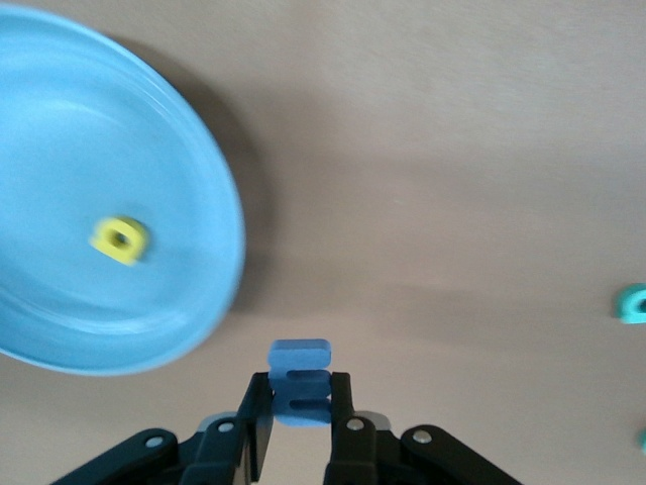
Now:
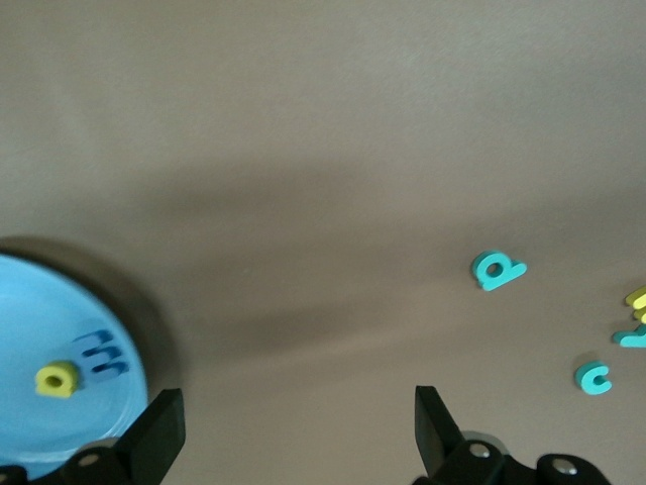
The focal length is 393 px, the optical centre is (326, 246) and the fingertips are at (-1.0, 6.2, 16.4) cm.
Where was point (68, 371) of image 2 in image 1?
[140, 236]
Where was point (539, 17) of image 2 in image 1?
out of view
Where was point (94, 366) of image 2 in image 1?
[169, 242]
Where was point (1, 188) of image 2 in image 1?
out of view
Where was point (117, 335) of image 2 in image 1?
[218, 222]
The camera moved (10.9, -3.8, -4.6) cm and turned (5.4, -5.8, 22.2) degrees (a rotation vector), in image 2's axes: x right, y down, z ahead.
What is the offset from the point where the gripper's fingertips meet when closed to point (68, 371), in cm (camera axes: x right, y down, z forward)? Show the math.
Same point in image 1: (140, 236)
Lens distortion: small
Without the rotation = (140, 236) rotated by (-5.4, 5.8, -22.2) degrees = (201, 333)
Disparity in x = 201 - 68 = 133 px
Pixels from centre = 201 - 326 = -125 px
Depth = (focal length * move right - pixels from centre * move ahead) / disparity = (393 * 10.9 - (-125) * (-4.6)) / 133 = (4283.7 - 575) / 133 = 3708.7 / 133 = 27.9 cm
Right of the camera ≈ -18.6 cm
Down from the camera ≈ 8.9 cm
Offset = (right, down, depth) - fingertips = (-18.6, 8.9, 27.9) - (-1.0, 6.2, 16.4) = (-17.6, 2.7, 11.5) cm
Between the fingers? no
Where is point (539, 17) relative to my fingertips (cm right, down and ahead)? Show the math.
Same point in image 1: out of view, so can't triangulate
Estimated depth ≈ 22.7 cm
Right of the camera ≈ 12.5 cm
Down from the camera ≈ -13.4 cm
Offset = (right, down, depth) - fingertips = (12.5, -13.4, 22.7) - (-1.0, 6.2, 16.4) = (13.5, -19.6, 6.3) cm
Between the fingers? no
